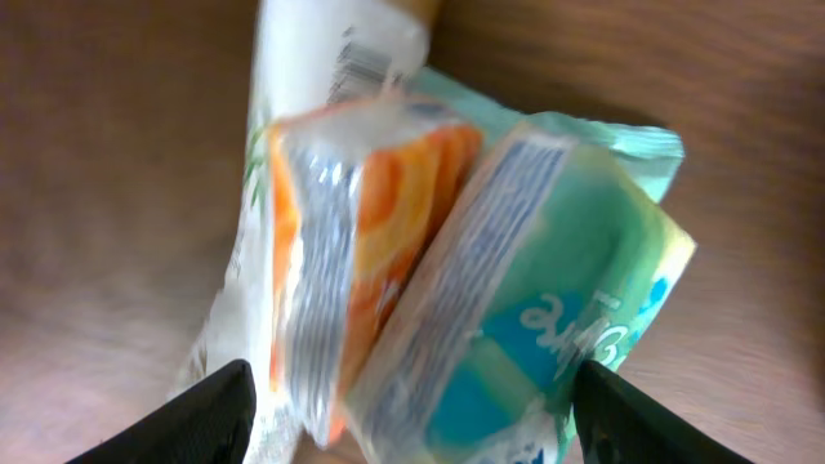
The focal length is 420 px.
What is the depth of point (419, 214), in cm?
9.5
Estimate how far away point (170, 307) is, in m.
0.182
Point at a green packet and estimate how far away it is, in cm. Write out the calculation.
Pixel: (646, 148)
Edge pixels: (413, 85), (676, 170)
Span in pixels = sqrt((676 - 413)^2 + (170 - 85)^2) = 276 px
Physical span ≈ 9.1 cm
Depth = focal length * physical span / span in pixels = 420 * 9.1 / 276 = 13.8 cm
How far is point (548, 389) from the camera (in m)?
0.087
